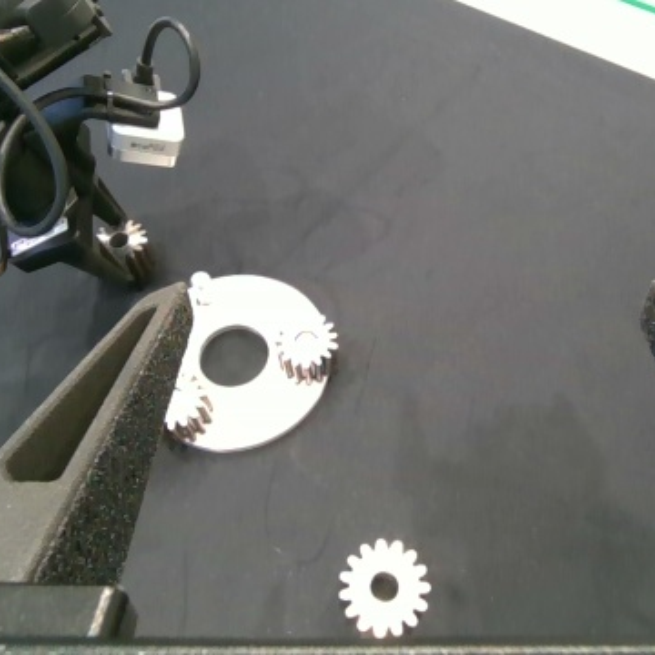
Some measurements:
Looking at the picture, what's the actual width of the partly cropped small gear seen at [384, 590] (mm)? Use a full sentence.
In reality, the partly cropped small gear seen at [384, 590] is 49mm wide.

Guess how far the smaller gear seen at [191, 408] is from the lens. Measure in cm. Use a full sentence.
The smaller gear seen at [191, 408] is at a depth of 37.9cm.

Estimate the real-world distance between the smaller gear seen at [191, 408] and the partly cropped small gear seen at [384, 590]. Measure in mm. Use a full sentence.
Between the smaller gear seen at [191, 408] and the partly cropped small gear seen at [384, 590], the distance is 163mm.

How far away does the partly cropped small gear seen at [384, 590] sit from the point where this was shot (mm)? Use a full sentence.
In this image, the depth of the partly cropped small gear seen at [384, 590] is roughly 346mm.

